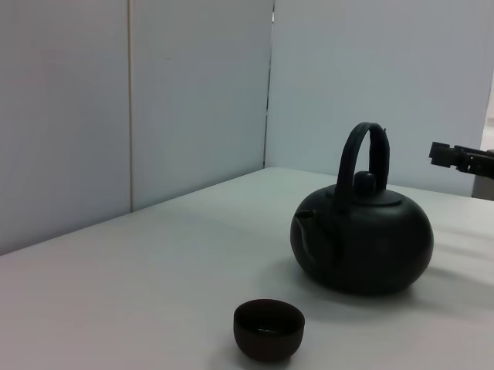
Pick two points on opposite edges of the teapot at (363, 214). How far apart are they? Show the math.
Actual size ≈ 11.5 cm
Edge pixels: (325, 187), (429, 260)
Apparent size = √((429 - 325)² + (260 - 187)²) = 127 px
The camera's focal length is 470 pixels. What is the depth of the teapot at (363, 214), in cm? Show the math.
Depth = focal length · actual size / apparent size = 470 · 11.5 / 127 = 42.6 cm
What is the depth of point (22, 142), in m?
0.50
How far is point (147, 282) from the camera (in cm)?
44.9
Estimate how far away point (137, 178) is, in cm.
65.6
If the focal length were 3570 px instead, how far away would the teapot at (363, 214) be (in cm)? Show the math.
Depth = focal length · actual size / apparent size = 3570 · 11.5 / 127 = 323.3 cm
